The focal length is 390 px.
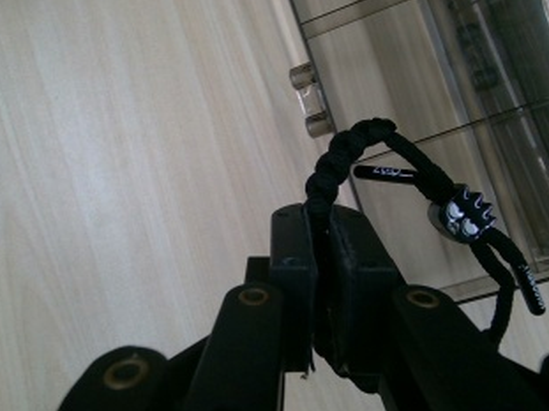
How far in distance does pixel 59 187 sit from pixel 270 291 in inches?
7.15

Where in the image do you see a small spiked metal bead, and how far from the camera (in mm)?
(465, 212), 85 mm

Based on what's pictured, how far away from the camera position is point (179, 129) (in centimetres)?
21.3

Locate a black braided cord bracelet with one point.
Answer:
[345, 157]

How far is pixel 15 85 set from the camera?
210 millimetres

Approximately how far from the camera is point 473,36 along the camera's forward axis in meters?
0.222

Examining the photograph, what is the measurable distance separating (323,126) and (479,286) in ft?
0.418

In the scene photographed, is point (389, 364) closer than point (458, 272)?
Yes

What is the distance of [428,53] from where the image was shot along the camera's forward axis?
0.221 m

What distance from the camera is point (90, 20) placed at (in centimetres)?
21.5

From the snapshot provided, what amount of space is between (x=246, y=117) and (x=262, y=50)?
4.0 centimetres

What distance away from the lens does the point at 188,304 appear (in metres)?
0.206

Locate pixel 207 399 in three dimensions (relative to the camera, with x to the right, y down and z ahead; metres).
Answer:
(-0.008, 0.024, 0.048)

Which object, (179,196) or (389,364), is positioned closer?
(389,364)

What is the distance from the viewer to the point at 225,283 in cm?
20.8

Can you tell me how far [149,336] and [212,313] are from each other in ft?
0.117

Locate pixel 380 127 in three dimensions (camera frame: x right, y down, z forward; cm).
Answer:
(2.4, -1.7, 8.5)

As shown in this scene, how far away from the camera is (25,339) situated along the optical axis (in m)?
0.201
